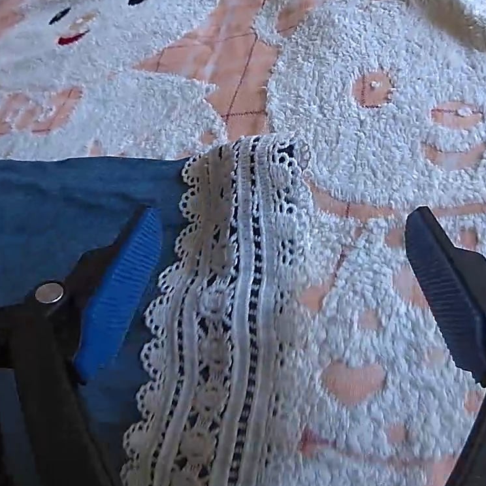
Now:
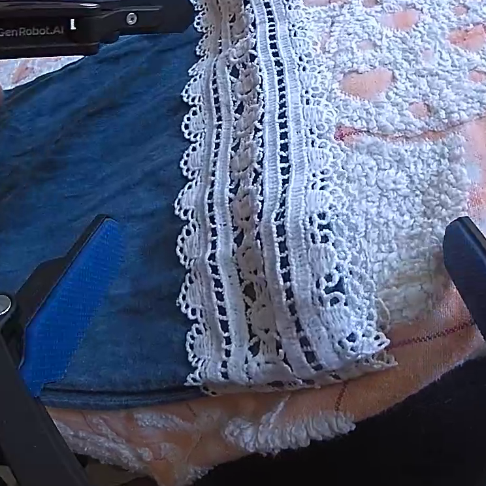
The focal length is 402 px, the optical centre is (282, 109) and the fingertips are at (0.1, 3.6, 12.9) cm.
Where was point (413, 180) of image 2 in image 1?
out of view
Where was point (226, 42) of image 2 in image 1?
[204, 267]
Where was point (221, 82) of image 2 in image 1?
[187, 331]
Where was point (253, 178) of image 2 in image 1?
[199, 471]
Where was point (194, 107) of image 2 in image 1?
[156, 339]
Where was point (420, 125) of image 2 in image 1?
[389, 453]
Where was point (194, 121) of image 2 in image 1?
[155, 354]
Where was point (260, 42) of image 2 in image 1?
[238, 305]
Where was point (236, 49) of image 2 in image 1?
[210, 297]
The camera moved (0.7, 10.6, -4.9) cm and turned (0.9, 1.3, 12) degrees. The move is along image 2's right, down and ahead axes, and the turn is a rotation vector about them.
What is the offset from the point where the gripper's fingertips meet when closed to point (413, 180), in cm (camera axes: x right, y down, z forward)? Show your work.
In image 1: out of view, so can't triangulate
Depth ~ 13.5 cm
Right of the camera ~ 4.6 cm
Down from the camera ~ 2.5 cm
From the fingertips = (right, down, depth) - fingertips = (4.6, 2.5, 13.5) - (0.1, 3.6, 12.9) = (4.5, -1.1, 0.6) cm
Is that point where the fingertips would close? maybe
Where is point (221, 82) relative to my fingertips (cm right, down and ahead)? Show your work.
In image 1: (187, 331)
Lens distortion: too large to triangulate
Depth ~ 17.5 cm
Right of the camera = (x - centre x) * depth / focal length = (221 - 282) * 17.5 / 402 = -2.7 cm
Down from the camera = (y - centre y) * depth / focal length = (82 - 109) * 17.5 / 402 = -1.2 cm
From the fingertips = (right, down, depth) - fingertips = (-2.7, -1.2, 17.5) - (0.1, 3.6, 12.9) = (-2.8, -4.8, 4.6) cm
Is that point where the fingertips would close? no
